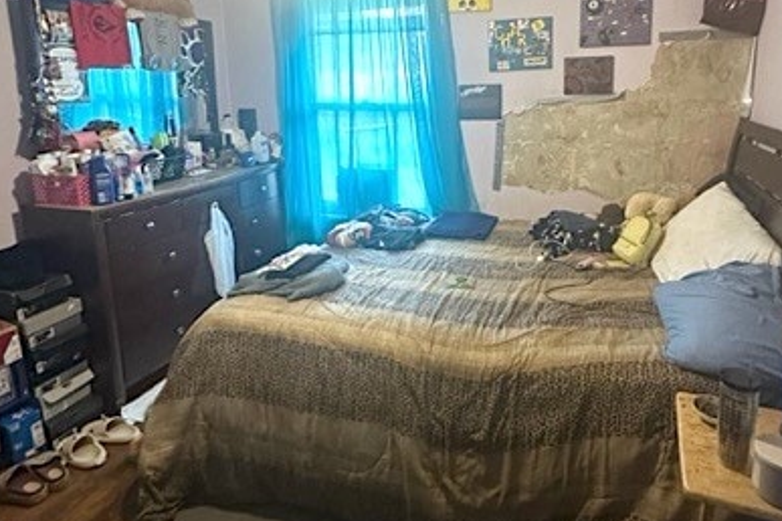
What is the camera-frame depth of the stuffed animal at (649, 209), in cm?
286.3
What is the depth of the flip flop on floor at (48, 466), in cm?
217.2
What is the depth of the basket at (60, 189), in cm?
253.9
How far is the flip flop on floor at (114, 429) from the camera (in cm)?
243.0
